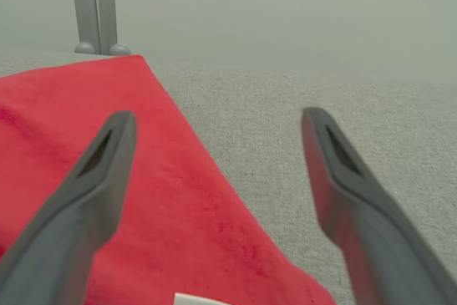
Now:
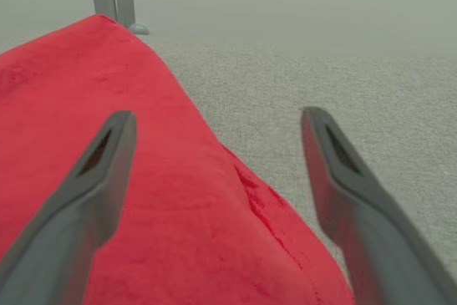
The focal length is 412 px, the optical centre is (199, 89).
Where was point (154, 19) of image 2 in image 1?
[136, 41]
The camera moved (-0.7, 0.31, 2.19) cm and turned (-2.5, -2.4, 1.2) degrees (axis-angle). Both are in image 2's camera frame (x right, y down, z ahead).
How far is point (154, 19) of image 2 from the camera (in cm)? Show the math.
Same point in image 1: (136, 41)
Lens distortion: small
Without the rotation = (136, 41) rotated by (2.5, 2.4, -1.2) degrees = (152, 24)
Parallax in y = 24 - 19 = 5 px, too small to triangulate
Estimated depth ≈ 76.7 cm
